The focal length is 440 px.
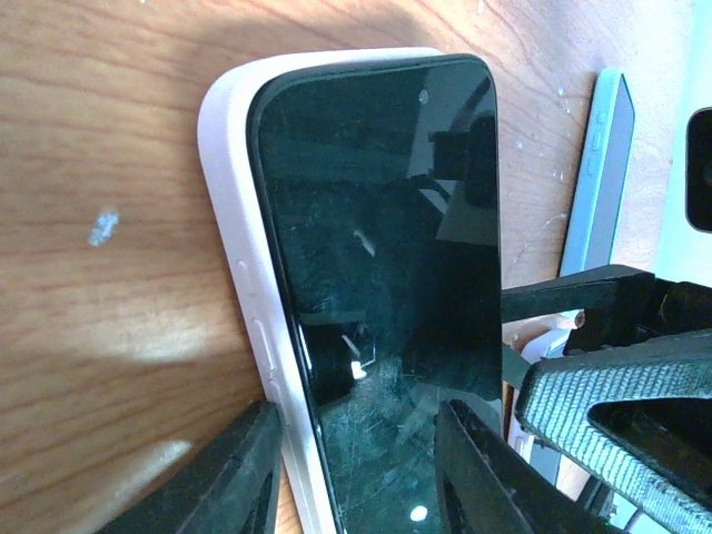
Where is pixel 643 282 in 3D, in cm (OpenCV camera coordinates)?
(10.4, 0.5, 15.3)

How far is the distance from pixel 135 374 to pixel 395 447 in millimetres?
63

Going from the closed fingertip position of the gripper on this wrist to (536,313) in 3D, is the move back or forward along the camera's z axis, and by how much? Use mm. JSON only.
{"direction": "forward", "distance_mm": 56}

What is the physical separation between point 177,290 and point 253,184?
0.077 ft

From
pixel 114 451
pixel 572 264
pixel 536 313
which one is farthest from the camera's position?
pixel 572 264

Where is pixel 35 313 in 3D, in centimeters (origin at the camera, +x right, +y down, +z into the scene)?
(-4.5, 0.6, 6.1)

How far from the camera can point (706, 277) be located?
0.59 meters

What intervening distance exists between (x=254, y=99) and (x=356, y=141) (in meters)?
0.02

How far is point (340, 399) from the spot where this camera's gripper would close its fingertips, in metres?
0.009

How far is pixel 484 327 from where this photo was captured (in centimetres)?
12.6

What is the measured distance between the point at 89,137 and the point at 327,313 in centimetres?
5.0

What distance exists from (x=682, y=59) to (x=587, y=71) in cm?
40.8

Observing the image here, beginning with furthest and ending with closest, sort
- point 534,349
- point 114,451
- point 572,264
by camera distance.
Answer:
point 572,264, point 534,349, point 114,451

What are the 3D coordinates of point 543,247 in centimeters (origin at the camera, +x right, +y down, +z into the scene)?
(9.9, -1.1, 22.5)

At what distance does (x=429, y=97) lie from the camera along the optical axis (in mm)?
95

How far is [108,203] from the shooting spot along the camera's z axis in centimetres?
6.7

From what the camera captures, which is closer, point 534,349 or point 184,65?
point 184,65

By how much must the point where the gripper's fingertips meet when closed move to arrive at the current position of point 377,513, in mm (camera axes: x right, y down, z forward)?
(5, 25, 11)

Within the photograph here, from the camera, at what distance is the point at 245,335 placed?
9.0 cm

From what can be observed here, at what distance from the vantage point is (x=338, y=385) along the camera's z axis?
90mm

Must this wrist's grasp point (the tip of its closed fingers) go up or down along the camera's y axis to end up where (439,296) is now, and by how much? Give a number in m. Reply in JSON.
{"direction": "up", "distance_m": 0.028}

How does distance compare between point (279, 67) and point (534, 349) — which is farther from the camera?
point (534, 349)

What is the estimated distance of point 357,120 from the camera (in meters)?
0.08

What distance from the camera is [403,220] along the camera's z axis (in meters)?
0.10

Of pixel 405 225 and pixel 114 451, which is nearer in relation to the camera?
pixel 114 451

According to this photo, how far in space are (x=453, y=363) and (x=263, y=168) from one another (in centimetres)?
7.5

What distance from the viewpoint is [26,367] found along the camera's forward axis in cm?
6.1
